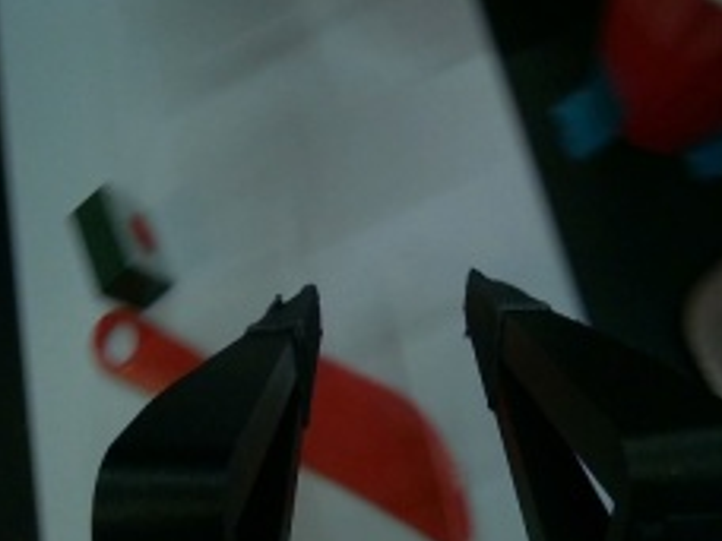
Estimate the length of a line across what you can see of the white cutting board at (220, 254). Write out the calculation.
True size ~ 28.2 cm
Edges: (15, 273), (552, 224)
Apparent size = sqrt((552 - 15)**2 + (273 - 224)**2) = 539 px
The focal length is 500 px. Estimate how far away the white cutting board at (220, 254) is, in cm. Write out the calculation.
Depth = focal length * true size / apparent size = 500 * 28.2 / 539 = 26.2 cm
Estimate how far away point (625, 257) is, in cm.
22.2
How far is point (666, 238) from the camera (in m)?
0.22
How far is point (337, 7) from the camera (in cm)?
26.7
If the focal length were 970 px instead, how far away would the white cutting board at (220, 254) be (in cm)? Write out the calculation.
Depth = focal length * true size / apparent size = 970 * 28.2 / 539 = 50.7 cm
